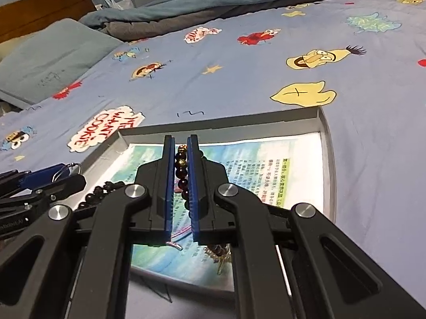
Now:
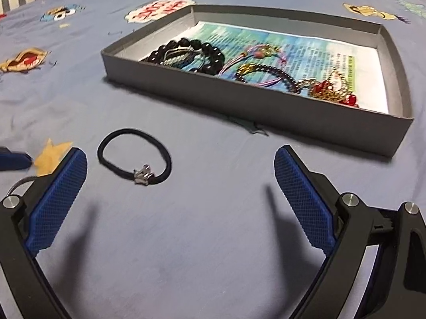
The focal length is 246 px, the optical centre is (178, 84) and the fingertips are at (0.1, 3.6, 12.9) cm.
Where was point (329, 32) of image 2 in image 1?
[261, 131]
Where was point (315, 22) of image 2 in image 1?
[244, 125]
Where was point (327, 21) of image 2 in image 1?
[257, 121]
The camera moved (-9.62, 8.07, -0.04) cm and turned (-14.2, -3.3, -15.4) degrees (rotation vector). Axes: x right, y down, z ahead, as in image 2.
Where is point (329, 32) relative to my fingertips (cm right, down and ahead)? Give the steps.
In image 1: (261, 131)
Lens distortion: too large to triangulate
Depth ≈ 27.0 cm
Right of the camera ≈ 19.7 cm
Down from the camera ≈ -6.7 cm
Offset = (right, down, depth) - fingertips = (19.7, -6.7, 27.0) - (0.1, 3.6, 12.9) = (19.6, -10.3, 14.1) cm
Between the fingers? no
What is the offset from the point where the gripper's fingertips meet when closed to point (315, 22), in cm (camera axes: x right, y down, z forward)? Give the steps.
In image 1: (244, 125)
Lens distortion: too large to triangulate
Depth ≈ 27.8 cm
Right of the camera ≈ 18.0 cm
Down from the camera ≈ -8.2 cm
Offset = (right, down, depth) - fingertips = (18.0, -8.2, 27.8) - (0.1, 3.6, 12.9) = (17.9, -11.8, 14.9) cm
Between the fingers? no
